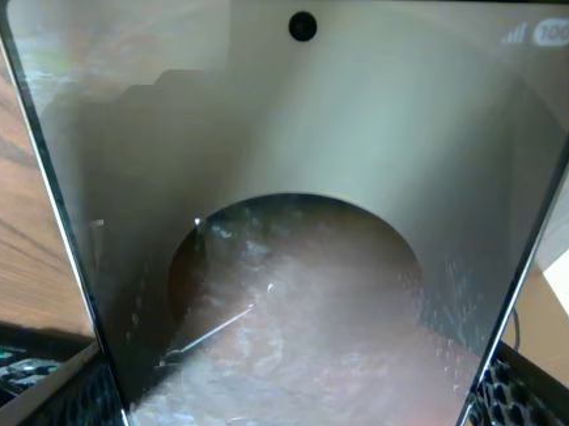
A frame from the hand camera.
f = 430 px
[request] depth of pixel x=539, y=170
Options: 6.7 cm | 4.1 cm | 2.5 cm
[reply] 6.7 cm
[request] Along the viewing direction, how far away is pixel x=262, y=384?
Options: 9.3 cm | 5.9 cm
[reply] 9.3 cm
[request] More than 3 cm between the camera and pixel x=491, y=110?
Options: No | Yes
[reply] Yes
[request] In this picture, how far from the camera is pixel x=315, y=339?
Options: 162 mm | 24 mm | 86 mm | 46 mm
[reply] 86 mm
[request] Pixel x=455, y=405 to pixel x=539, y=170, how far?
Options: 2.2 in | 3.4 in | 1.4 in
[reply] 2.2 in
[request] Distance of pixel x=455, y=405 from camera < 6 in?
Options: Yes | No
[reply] Yes
